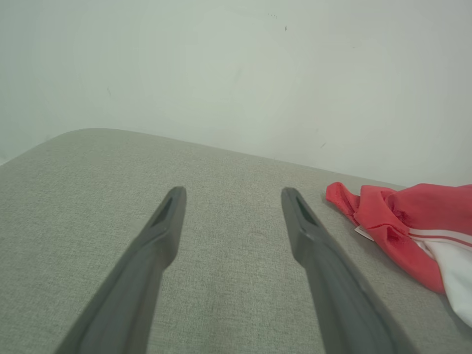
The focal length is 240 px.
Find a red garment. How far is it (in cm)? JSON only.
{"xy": [468, 215], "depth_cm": 23.8}
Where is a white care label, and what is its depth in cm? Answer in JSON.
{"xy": [361, 231], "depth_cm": 30.0}
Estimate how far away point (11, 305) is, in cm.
16.9
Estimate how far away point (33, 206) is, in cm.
25.2
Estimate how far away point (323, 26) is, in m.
0.512
